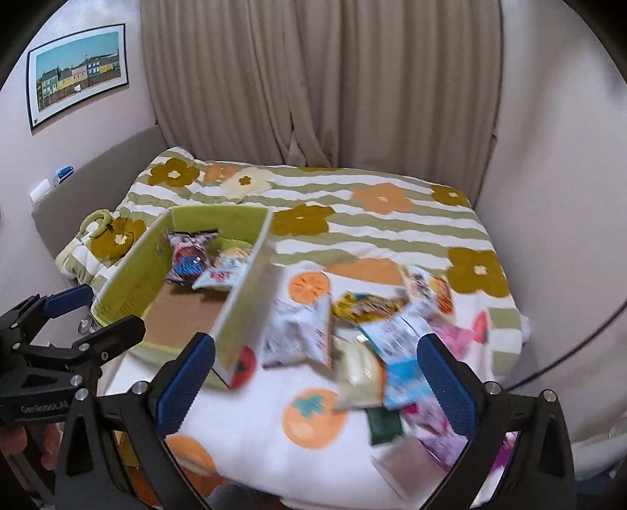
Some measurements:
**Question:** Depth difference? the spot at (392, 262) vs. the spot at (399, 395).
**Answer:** About 52.9 centimeters.

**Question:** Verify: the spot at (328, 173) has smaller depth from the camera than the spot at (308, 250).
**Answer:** No.

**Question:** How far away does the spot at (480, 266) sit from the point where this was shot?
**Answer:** About 72.2 centimeters.

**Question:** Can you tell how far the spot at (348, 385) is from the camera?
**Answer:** About 28.6 centimeters.

